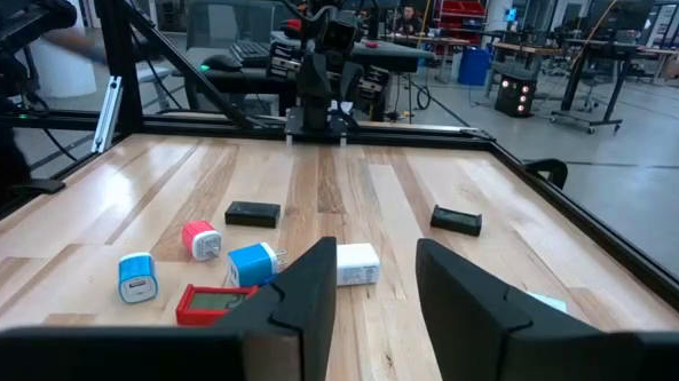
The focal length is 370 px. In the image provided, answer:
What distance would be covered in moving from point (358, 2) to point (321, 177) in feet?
0.961

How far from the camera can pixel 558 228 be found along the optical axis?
1.659 feet

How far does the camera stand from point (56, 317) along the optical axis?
0.309 meters

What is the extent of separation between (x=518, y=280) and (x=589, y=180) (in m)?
3.554

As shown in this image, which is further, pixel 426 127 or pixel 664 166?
pixel 664 166

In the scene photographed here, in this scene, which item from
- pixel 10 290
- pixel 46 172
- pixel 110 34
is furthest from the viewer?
pixel 110 34

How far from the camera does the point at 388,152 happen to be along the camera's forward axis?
0.747 metres

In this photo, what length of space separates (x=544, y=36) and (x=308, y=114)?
5075mm

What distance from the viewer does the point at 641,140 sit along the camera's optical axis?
444.5 centimetres

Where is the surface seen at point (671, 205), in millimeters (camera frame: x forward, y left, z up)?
(2946, -2674, -120)

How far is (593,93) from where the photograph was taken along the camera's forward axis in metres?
5.589

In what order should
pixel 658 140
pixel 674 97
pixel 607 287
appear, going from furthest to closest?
pixel 674 97
pixel 658 140
pixel 607 287

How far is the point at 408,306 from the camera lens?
0.352m

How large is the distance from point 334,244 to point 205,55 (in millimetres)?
1322

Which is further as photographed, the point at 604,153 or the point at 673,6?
the point at 673,6

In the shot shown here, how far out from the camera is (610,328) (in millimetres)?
341

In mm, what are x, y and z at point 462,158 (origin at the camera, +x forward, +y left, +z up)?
(740, -244, 64)

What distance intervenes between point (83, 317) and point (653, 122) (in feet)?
21.573

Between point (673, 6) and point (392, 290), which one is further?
point (673, 6)

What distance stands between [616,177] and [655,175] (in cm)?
44.0

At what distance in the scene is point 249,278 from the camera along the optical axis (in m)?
0.343

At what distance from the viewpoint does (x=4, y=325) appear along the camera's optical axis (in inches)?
11.73

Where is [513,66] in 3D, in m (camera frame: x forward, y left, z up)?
(5.141, -2.426, 1.723)
